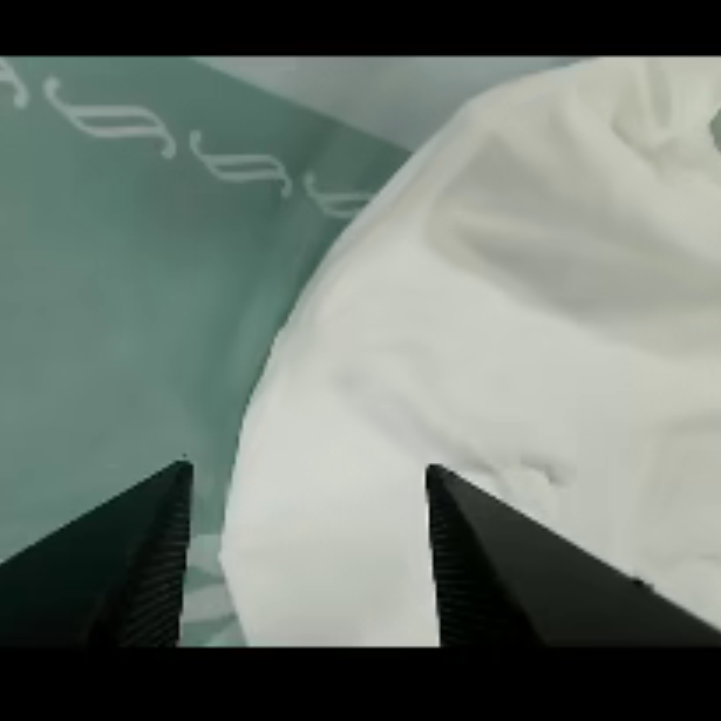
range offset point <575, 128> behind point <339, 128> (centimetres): 4
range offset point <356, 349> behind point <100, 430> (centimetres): 4
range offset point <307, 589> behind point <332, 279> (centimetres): 4
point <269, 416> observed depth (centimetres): 25
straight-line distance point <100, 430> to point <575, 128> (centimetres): 17
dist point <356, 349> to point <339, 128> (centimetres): 7
